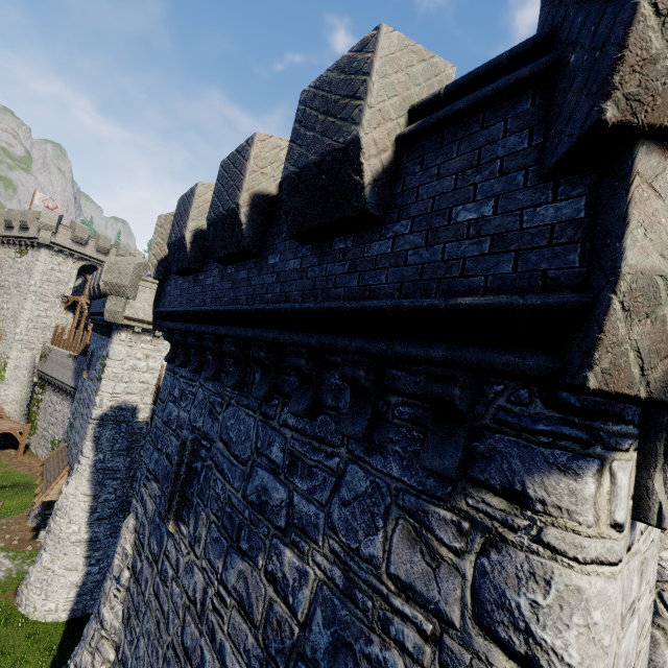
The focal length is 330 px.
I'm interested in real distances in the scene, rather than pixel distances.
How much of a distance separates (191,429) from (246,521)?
2.88 metres

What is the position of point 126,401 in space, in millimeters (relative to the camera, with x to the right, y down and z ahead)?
(-10923, 3549, 17609)

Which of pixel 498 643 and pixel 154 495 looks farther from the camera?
pixel 154 495

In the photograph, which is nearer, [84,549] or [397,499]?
[397,499]

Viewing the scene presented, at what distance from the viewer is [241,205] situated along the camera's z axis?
4.91m

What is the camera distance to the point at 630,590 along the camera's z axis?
8.73ft

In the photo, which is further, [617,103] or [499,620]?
[499,620]

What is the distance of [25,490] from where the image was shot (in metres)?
25.5

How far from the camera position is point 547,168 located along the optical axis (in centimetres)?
213

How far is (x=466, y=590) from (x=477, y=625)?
8.1 inches

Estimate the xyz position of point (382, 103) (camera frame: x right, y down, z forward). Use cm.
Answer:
(46, -217, 314)

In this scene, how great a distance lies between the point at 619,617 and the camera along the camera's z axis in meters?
2.36

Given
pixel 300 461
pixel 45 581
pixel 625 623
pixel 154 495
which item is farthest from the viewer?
pixel 45 581

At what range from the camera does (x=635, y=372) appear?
1.73 metres

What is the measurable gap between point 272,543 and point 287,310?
2958mm

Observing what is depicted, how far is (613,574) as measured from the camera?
219 centimetres

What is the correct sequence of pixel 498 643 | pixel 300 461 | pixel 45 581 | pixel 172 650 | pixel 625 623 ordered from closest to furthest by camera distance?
pixel 498 643
pixel 625 623
pixel 300 461
pixel 172 650
pixel 45 581

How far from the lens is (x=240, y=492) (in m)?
5.06

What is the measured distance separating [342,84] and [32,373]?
43.8m

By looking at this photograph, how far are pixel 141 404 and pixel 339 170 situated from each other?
62.1 feet

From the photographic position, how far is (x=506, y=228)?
2.34 metres

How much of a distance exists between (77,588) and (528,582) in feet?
71.8

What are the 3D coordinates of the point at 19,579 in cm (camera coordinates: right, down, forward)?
(-1628, 1272, 1728)
